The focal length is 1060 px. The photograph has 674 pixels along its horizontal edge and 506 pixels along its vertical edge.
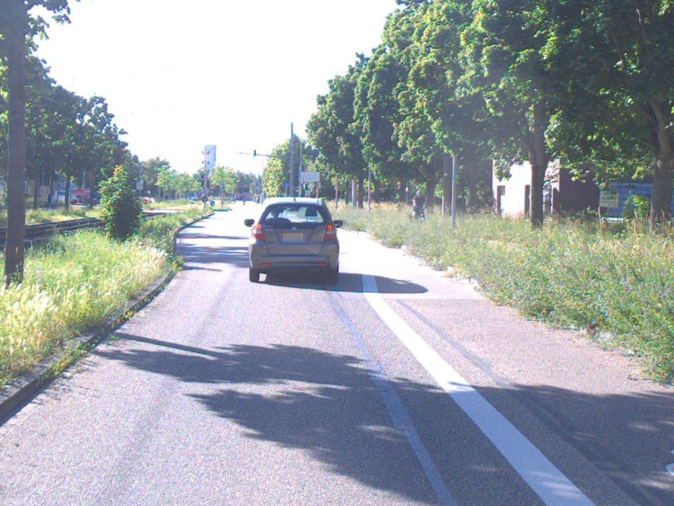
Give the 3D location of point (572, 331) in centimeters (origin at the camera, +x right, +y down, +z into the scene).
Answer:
(272, 86, 1230)

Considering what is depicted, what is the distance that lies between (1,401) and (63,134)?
197 feet

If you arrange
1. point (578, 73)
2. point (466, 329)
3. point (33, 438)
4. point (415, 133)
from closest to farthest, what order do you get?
point (33, 438), point (466, 329), point (578, 73), point (415, 133)

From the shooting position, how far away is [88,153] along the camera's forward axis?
7667 cm

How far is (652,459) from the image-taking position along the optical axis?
6.29 meters

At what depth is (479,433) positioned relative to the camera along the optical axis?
22.9 ft

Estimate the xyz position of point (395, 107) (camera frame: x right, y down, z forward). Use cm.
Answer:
(333, -781, 5948)

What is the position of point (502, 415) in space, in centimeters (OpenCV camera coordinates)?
(118, 110, 762)

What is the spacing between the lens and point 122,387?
857 centimetres

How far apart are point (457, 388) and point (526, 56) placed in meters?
16.3

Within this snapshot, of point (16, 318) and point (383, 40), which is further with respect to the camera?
point (383, 40)

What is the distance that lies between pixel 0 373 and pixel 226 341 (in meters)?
3.46

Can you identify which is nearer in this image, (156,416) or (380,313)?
(156,416)

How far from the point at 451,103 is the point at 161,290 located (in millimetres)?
21693

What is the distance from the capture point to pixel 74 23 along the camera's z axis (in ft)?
44.7

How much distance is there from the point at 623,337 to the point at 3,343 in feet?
19.7

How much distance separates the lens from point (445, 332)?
40.2 ft

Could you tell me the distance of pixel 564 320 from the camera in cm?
1299

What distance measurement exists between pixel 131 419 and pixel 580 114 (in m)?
18.5

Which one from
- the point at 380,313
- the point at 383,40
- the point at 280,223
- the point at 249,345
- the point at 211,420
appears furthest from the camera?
the point at 383,40

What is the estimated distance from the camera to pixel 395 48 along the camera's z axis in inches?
2334

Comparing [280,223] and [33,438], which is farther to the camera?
[280,223]

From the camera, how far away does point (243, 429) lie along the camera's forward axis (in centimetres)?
693
